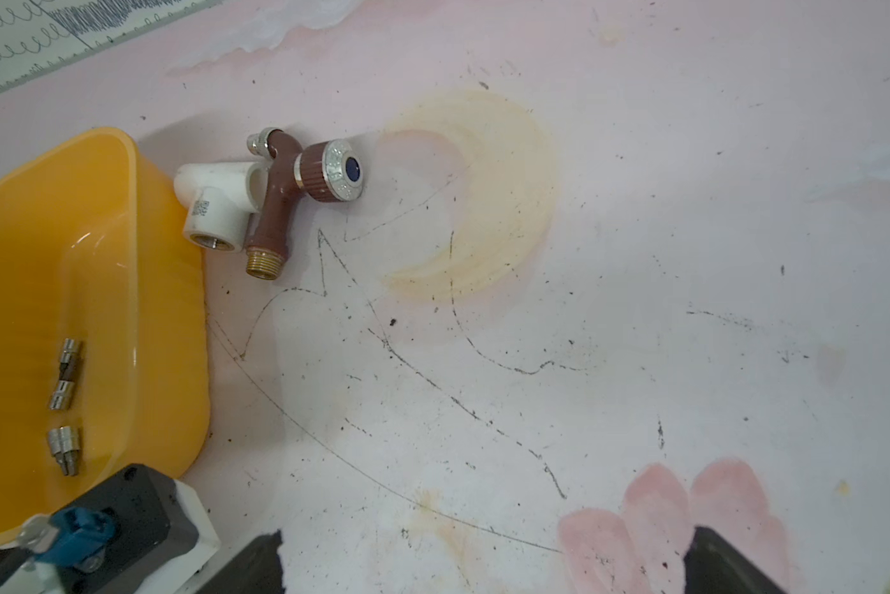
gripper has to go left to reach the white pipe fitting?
Yes.
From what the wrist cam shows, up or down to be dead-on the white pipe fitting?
Up.
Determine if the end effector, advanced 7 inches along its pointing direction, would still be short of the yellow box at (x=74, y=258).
Yes.
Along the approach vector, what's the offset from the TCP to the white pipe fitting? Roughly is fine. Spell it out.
Nine inches.
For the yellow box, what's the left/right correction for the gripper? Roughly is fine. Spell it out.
Fourteen inches left.
